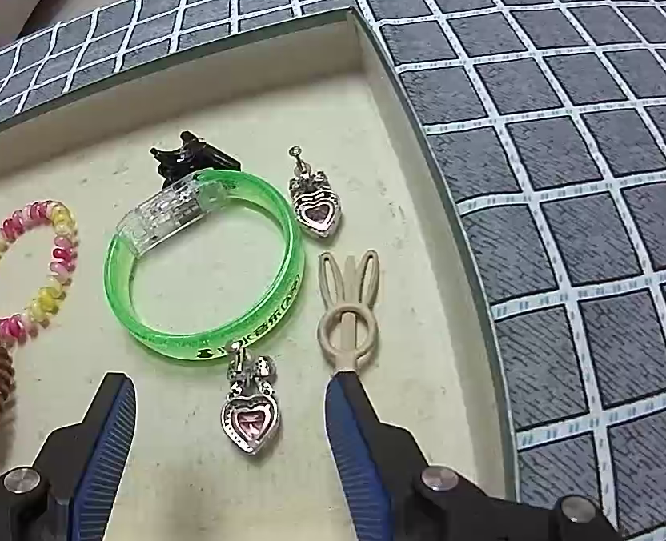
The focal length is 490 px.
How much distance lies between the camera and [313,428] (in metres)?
0.149

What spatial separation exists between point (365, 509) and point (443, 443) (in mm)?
62

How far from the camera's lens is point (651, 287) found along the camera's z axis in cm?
15.5

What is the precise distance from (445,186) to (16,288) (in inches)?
7.29

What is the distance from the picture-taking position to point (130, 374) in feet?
0.537

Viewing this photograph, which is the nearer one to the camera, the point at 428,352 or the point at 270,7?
the point at 428,352

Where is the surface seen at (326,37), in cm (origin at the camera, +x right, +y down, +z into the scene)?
(0.1, -10.7, 21.0)

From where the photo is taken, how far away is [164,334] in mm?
158

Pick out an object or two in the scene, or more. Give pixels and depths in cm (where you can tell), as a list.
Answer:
- heart pendant (250, 413): 14.9 cm
- grey checked cloth (639, 195): 17.3 cm
- beige rabbit clip (348, 312): 16.3 cm
- green bangle (210, 275)

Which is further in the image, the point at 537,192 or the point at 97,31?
the point at 97,31

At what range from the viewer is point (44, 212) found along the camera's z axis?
203 mm

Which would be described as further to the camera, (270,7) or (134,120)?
(270,7)

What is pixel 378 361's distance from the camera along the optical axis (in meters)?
0.157

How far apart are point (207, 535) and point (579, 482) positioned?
0.117 metres

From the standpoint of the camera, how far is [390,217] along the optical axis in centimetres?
18.4

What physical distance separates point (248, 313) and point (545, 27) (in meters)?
0.221

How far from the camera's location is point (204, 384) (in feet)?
0.521

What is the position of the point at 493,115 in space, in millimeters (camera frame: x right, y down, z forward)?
(74, -67, 204)
